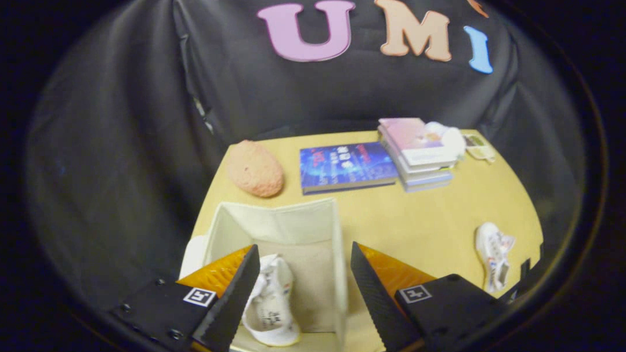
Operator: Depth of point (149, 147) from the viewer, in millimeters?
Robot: about 469 mm
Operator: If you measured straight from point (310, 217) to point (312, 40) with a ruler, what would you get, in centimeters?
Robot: about 62.9 cm
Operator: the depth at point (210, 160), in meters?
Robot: about 0.773 m
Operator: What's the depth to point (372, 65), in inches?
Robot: about 21.9 in
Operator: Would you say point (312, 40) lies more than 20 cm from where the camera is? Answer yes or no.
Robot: yes
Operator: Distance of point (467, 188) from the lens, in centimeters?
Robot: about 43.9 cm
